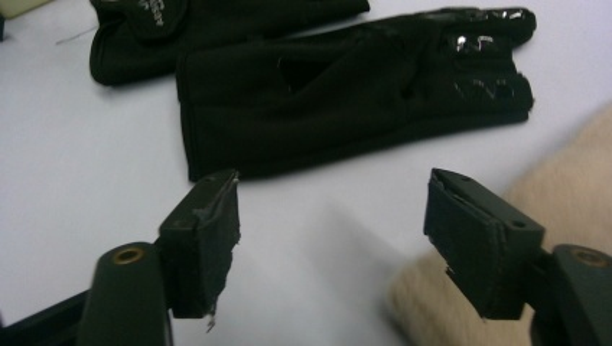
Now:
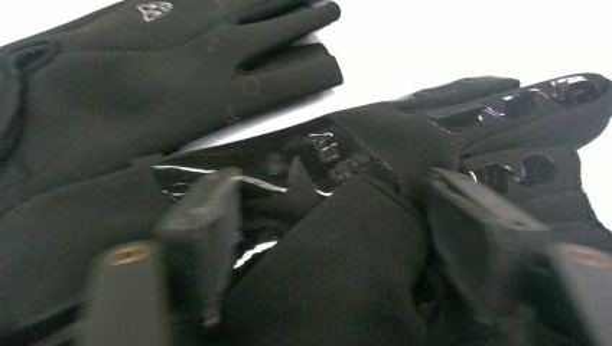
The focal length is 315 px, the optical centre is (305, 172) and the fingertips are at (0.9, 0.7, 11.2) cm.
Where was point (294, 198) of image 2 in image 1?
[342, 49]
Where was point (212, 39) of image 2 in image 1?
out of view
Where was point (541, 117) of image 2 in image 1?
[491, 23]
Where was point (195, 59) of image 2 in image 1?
out of view
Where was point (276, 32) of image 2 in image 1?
out of view
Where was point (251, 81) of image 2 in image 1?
[316, 3]
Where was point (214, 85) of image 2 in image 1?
[293, 4]
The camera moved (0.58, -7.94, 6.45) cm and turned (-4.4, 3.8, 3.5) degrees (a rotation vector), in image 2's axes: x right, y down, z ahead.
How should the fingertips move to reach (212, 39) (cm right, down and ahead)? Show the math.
Match in image 1: out of view, so can't triangulate
Estimated depth ≈ 11.7 cm
Right of the camera = (x − centre x) × depth / focal length = (212 − 305) × 11.7 / 315 = -3.5 cm
Down from the camera = (y − centre y) × depth / focal length = (39 − 172) × 11.7 / 315 = -4.9 cm
Offset = (right, down, depth) − fingertips = (-3.5, -4.9, 11.7) − (0.9, 0.7, 11.2) = (-4.4, -5.6, 0.5) cm
Between the fingers? no
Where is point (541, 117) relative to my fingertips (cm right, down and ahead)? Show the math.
Match in image 1: (491, 23)
Lens distortion: small
Corrected for the turn = (491, 23) rotated by (4.4, -3.8, -3.5) degrees = (461, -12)
Shift in y = -12 − 117 = -129 px
Pixels from centre = -12 − 172 = -184 px
Depth = (focal length × move down − pixels from centre × move ahead) / shift = (315 × (-7.94) − (-184) × 6.45) / (-129) = (-2501.1 − (-1186.8)) / (-129) = -1314.3 / (-129) = 10.2 cm
Right of the camera ≈ 7.8 cm
Down from the camera ≈ -1.8 cm
Offset = (right, down, depth) − fingertips = (7.8, -1.8, 10.2) − (0.9, 0.7, 11.2) = (6.9, -2.5, -1.0) cm
Between the fingers? no
